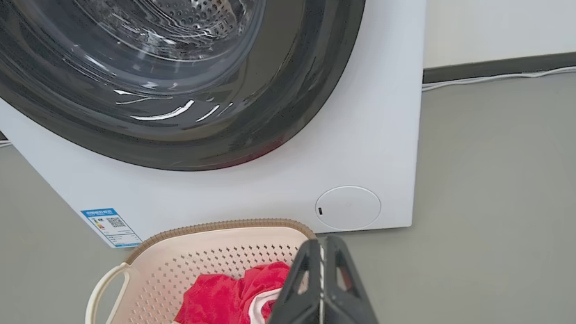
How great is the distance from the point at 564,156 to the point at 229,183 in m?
0.647

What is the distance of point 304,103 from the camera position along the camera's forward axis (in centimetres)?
40.1

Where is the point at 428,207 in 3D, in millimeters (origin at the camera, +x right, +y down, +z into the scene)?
(261, 85, 615)

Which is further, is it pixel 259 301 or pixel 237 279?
pixel 237 279

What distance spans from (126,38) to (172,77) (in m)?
0.072

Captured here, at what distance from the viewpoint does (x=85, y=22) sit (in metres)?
0.437

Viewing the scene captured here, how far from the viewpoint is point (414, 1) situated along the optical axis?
1.153ft

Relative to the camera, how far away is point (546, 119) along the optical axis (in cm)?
71.6

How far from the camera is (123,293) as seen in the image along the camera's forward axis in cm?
47.8

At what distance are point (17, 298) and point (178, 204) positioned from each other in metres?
0.421

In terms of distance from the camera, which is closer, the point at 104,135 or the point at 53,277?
the point at 104,135

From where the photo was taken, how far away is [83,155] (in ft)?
1.765

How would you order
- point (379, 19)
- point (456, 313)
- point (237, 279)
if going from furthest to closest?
1. point (237, 279)
2. point (456, 313)
3. point (379, 19)

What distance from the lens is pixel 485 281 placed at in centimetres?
48.8

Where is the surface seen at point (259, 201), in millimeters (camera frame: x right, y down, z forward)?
(-47, 66, 569)

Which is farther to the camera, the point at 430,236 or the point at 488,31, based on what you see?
the point at 488,31

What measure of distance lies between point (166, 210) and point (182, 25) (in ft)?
1.036

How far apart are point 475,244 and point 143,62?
1.853 feet

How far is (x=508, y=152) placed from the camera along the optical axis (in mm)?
672

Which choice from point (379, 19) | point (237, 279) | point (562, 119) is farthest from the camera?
point (562, 119)

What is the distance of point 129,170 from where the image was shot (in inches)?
21.58

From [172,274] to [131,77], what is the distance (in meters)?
0.303

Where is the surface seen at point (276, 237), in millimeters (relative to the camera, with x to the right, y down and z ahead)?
(-17, 113, 506)
